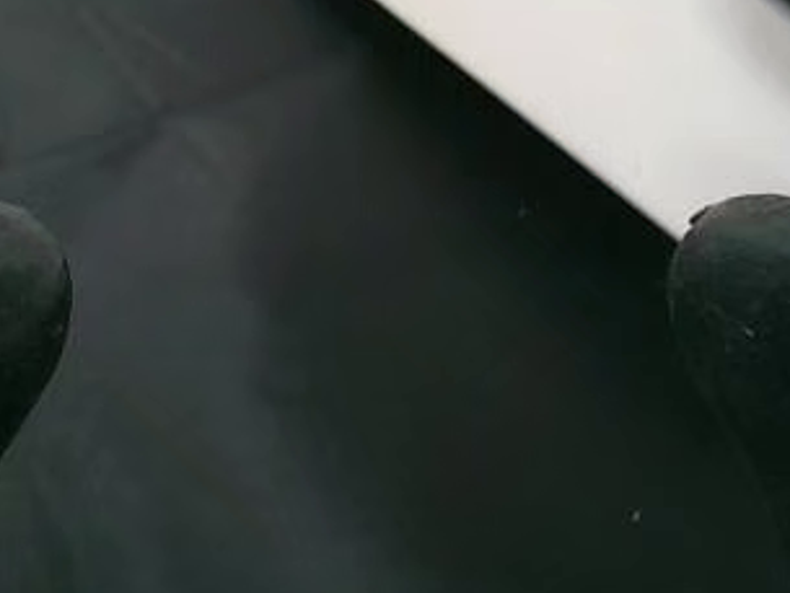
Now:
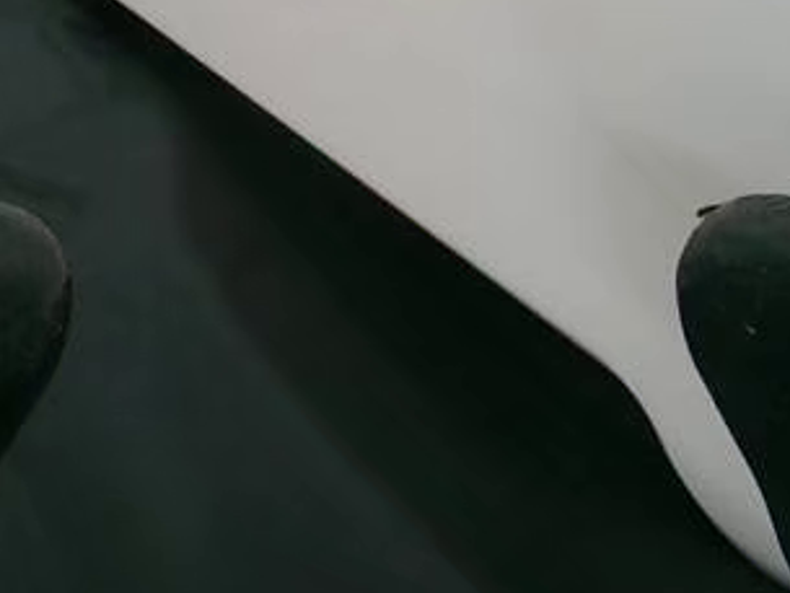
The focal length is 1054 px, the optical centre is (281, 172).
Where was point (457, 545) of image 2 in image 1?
out of view
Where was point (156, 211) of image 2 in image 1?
[201, 236]
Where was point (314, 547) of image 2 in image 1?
out of view
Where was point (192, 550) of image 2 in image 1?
[226, 589]
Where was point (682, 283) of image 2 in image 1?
on the gripper
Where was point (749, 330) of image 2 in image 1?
on the gripper
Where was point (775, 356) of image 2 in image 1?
on the gripper
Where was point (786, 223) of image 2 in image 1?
on the gripper
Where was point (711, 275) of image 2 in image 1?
on the gripper
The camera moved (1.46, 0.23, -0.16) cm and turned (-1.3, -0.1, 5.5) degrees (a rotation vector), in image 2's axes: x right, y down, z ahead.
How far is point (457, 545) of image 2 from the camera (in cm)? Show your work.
In image 1: out of view, so can't triangulate
Depth ≈ 19.5 cm
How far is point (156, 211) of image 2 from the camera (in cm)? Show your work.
In image 1: (201, 236)
Lens distortion: small
With the camera's turn undone = (201, 236) rotated by (1.3, 0.1, -5.5) degrees = (208, 219)
Disparity in x = 208 - 156 = 52 px
Pixels from centre = 208 - 281 = -73 px
Depth = (focal length · move right - pixels from centre · move ahead) / disparity = (1054 · 1.46 - (-73) · (-0.16)) / 52 = (1538.84 - 11.68) / 52 = 1527.16 / 52 = 29.4 cm
